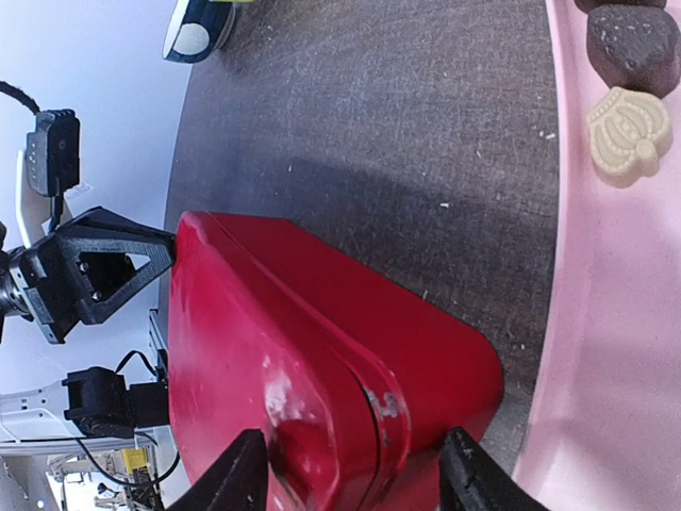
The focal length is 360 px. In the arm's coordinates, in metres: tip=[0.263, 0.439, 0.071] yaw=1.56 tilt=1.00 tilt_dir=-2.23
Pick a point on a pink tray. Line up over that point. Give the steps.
Pink tray: at (601, 449)
Where the gripper would land: (351, 446)
Gap right in the picture ~ 0.056 m
Gap up in the picture ~ -0.009 m
Picture right, in the arm's axes = (cos(yaw), sin(yaw)) = (cos(1.56), sin(1.56)) = (0.011, 1.000)
Picture up, in the arm's axes = (-sin(yaw), cos(yaw)) = (-1.000, 0.011)
Move = gap right * picture right + gap up * picture up = 0.056 * (0.011, 1.000) + (-0.009) * (-1.000, 0.011) = (0.010, 0.056) m
Goal = tip + move = (0.263, 0.439) + (0.010, 0.056) = (0.273, 0.495) m
Length of the move = sqrt(0.010**2 + 0.056**2) = 0.057 m
Lined up to begin with (within 0.02 m)? 0.057 >= 0.02, so no
